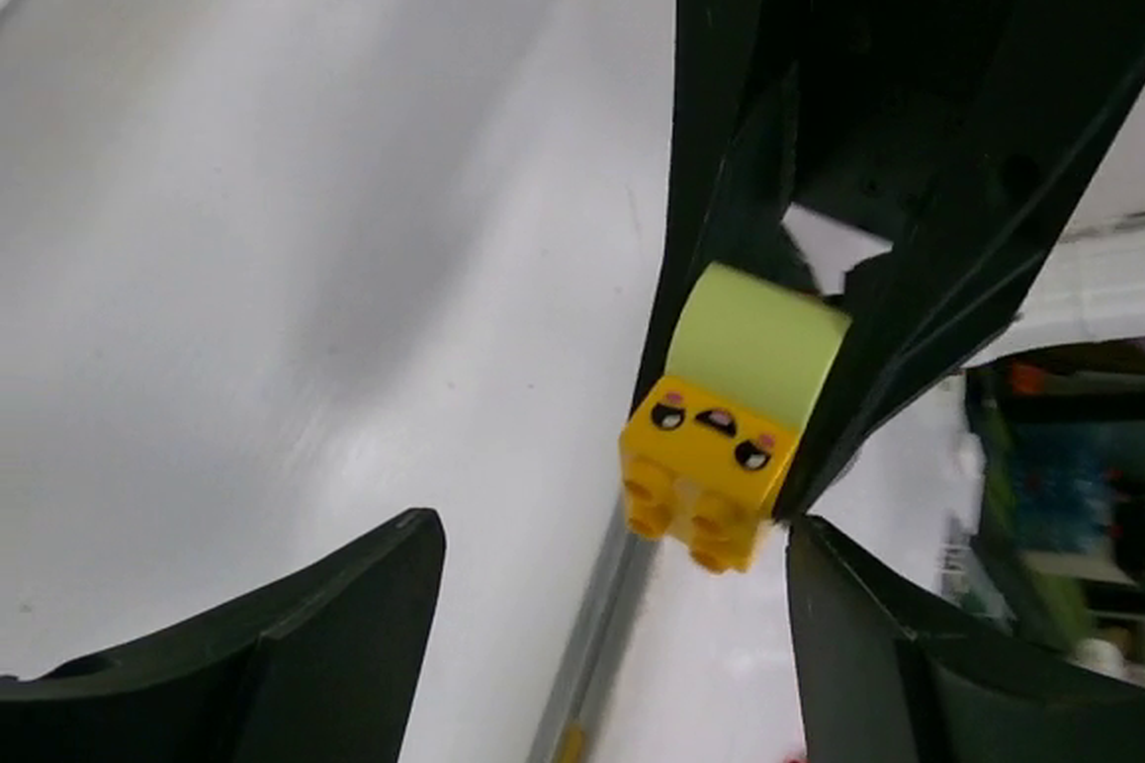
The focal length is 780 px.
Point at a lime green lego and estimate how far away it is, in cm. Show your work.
Location: (758, 340)
Endpoints: (685, 310), (825, 374)
Apparent span = √((825 − 685)² + (374 − 310)²) = 154 px
Actual span ≈ 3.1 cm
Distance from the camera = focal length × actual span / apparent span = 780 × 3.1 / 154 = 15.7 cm
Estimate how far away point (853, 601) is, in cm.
10.0
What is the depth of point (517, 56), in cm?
41.2
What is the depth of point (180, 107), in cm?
28.4
